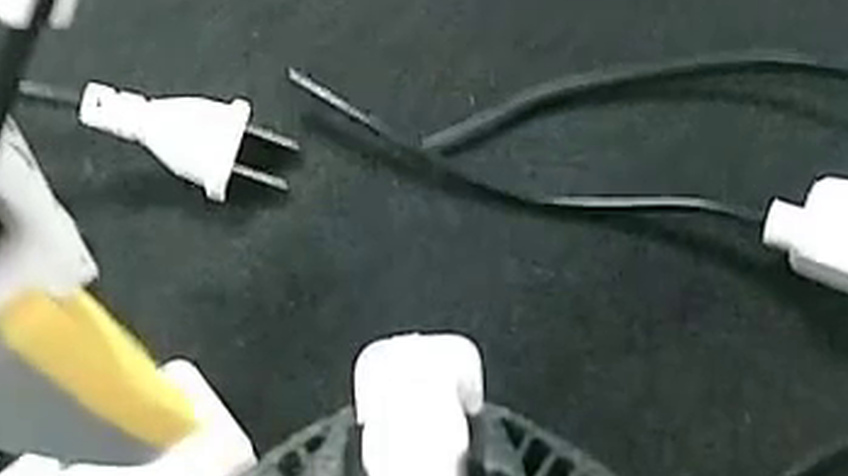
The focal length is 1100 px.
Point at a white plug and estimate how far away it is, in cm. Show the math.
Position in the image: (414, 411)
Edges: (362, 461), (469, 453)
Size in the image = sqrt((469 - 362)^2 + (461 - 453)^2) = 107 px
Physical size ≈ 1.2 cm
Distance from the camera = focal length * physical size / size in the image = 1100 * 1.2 / 107 = 12.3 cm
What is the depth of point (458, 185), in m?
0.280
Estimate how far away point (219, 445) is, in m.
0.228
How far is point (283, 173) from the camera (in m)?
0.281
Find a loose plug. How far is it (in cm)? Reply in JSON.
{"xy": [178, 132], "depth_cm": 26.9}
